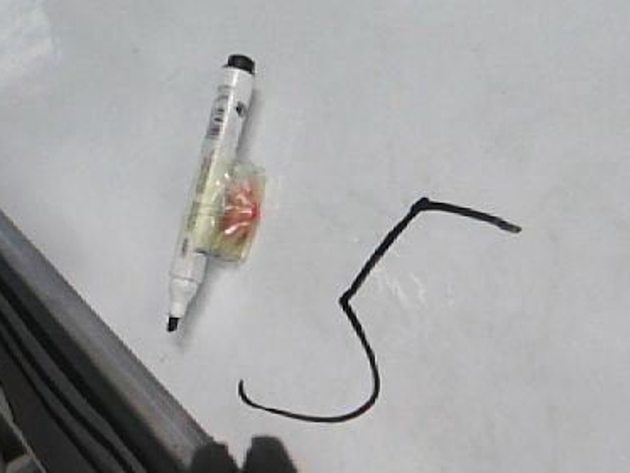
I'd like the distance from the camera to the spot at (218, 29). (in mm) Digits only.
430
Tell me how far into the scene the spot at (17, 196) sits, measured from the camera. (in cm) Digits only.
49.6
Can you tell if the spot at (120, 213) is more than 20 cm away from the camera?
yes
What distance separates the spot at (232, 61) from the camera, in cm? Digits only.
38.7
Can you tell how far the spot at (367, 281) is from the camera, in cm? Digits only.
34.9
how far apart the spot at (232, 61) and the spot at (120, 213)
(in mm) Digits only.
110
